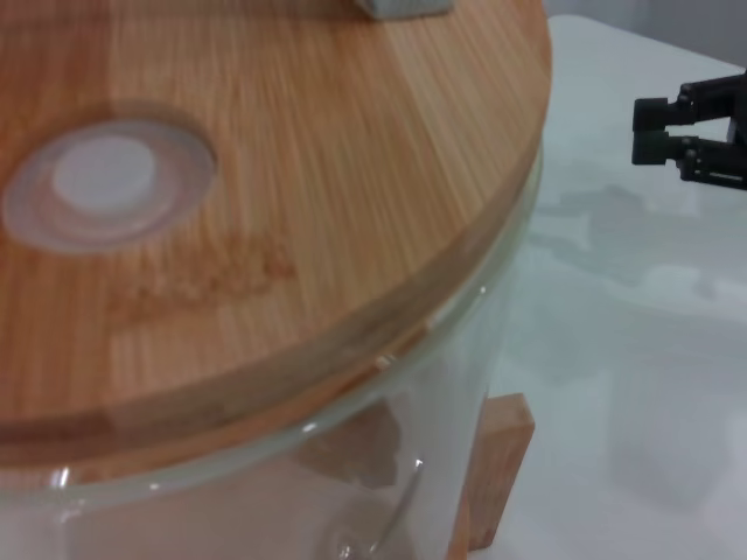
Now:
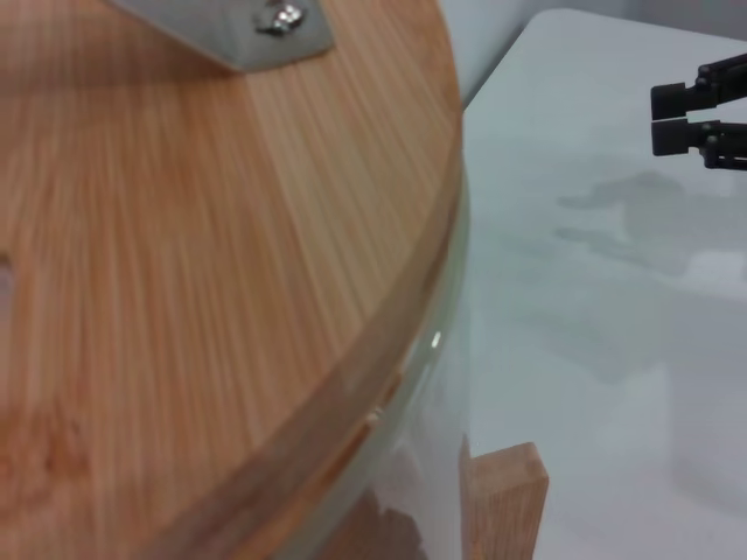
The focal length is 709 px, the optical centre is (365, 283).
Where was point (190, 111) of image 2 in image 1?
[341, 44]
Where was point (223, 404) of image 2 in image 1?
[386, 244]
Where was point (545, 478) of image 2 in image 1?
[532, 425]
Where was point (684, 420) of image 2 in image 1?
[652, 406]
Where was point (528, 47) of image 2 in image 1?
hidden
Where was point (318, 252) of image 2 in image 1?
[448, 154]
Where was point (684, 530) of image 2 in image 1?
[641, 502]
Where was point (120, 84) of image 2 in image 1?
[282, 17]
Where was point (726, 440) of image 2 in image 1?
[688, 427]
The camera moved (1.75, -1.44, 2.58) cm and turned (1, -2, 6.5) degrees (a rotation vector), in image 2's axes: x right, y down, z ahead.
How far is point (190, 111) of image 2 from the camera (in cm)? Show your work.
Match in image 1: (341, 44)
Lens distortion: small
With the camera's turn undone = (341, 44) rotated by (-1, 2, -6.5) degrees = (340, 61)
Disparity in x = 340 - 190 = 150 px
Pixels from centre = 340 - 365 = -25 px
Depth = (focal length × move right - pixels from centre × move ahead) / disparity = (709 × 1.75 - (-25) × 2.58) / 150 = (1240.75 - (-64.5)) / 150 = 1305.25 / 150 = 8.7 cm
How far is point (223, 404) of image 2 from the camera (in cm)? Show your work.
Match in image 1: (386, 244)
Lens distortion: small
With the camera's turn undone = (386, 244) rotated by (-1, 2, -6.5) degrees = (407, 253)
Disparity in x = 407 - 223 = 184 px
Pixels from centre = 407 - 365 = 42 px
Depth = (focal length × move right - pixels from centre × move ahead) / disparity = (709 × 1.75 - 42 × 2.58) / 184 = (1240.75 - 108.36) / 184 = 1132.39 / 184 = 6.2 cm
